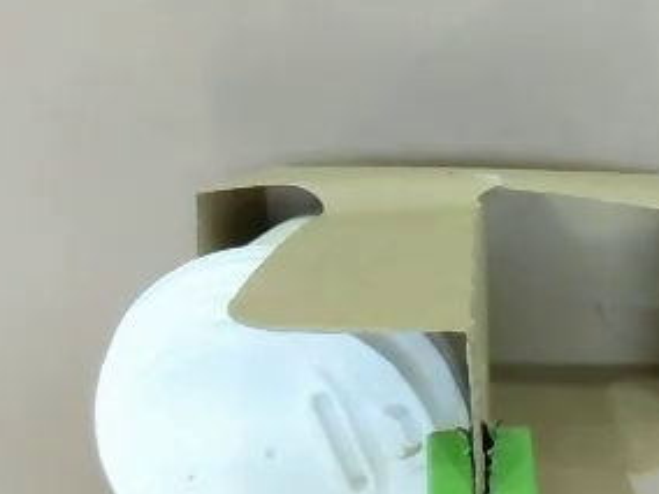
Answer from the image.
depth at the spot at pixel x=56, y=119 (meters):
0.394
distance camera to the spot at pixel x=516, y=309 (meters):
0.368
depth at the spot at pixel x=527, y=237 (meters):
0.363
